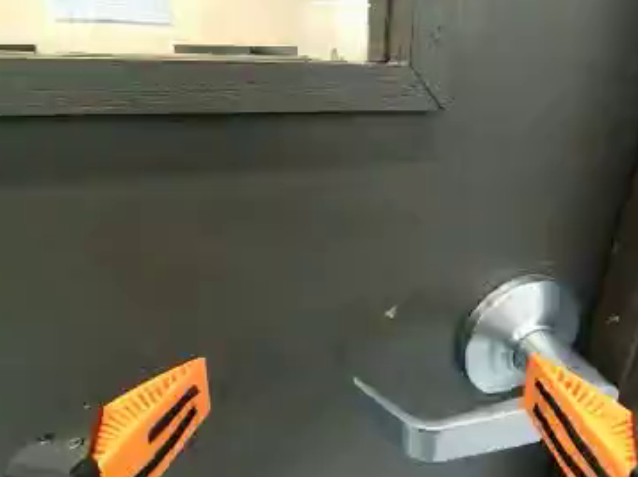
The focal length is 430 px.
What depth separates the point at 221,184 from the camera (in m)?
0.205

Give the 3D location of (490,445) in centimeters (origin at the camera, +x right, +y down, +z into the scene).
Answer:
(8.8, 10.6, 20.2)

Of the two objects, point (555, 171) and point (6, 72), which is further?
point (555, 171)

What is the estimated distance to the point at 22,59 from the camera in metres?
0.170

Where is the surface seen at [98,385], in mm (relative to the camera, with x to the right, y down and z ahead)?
(-112, 76, 222)

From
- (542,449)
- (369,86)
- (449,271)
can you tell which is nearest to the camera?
(369,86)

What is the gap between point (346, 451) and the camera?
0.904ft

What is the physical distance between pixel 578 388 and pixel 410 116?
14.3 centimetres

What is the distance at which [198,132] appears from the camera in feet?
0.643

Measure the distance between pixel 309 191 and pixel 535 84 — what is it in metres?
0.132

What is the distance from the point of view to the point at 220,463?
0.255m

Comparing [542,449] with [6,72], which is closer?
[6,72]

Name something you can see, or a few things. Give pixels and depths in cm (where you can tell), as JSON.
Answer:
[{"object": "silver lever handle", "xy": [458, 438], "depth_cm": 19.8}, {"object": "window", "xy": [250, 6]}]

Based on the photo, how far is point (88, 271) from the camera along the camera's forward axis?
204 mm

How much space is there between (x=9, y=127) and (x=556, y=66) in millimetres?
254

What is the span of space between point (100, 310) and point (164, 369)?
0.146ft

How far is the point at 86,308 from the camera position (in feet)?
0.686

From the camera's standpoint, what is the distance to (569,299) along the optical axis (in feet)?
0.861
